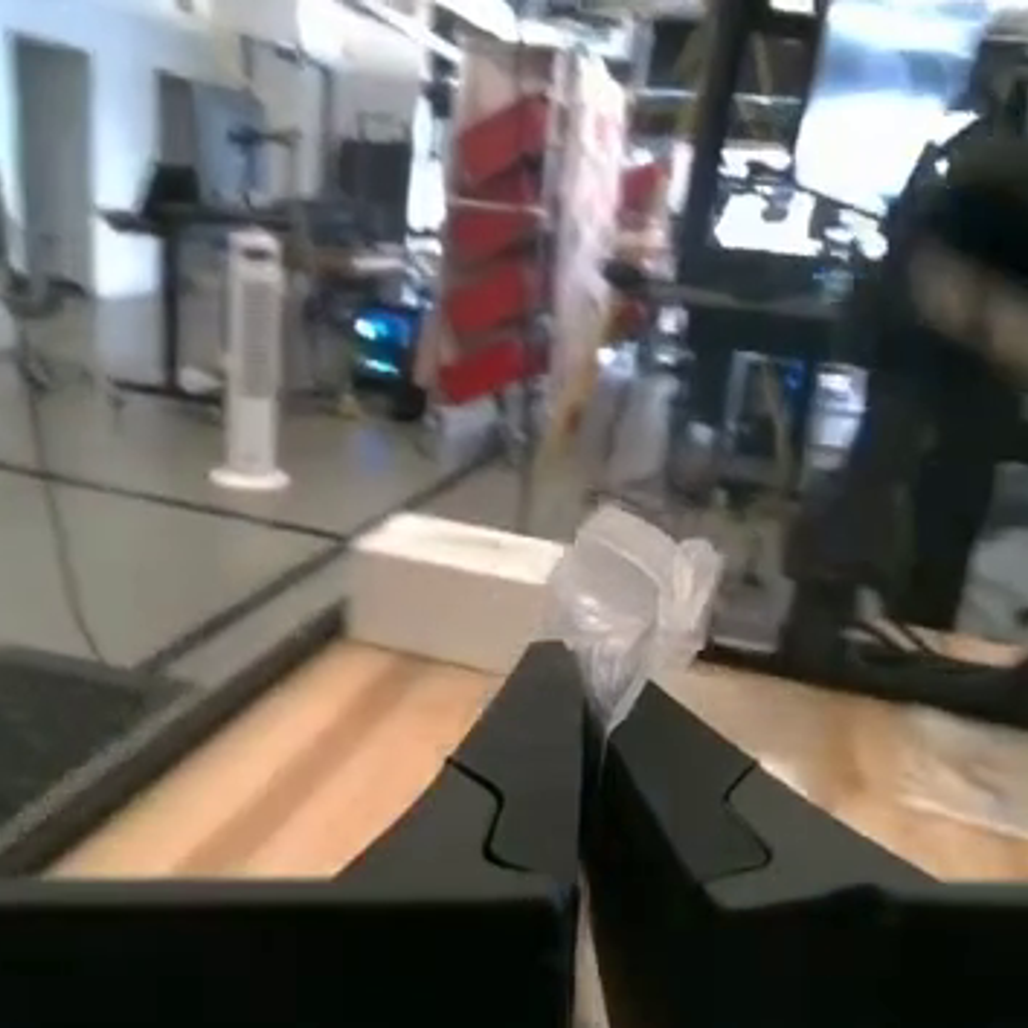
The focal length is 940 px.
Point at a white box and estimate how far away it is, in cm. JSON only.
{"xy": [445, 605], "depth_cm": 71.0}
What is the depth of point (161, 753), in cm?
55.1
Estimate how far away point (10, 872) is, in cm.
44.2
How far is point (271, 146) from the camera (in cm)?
412.2
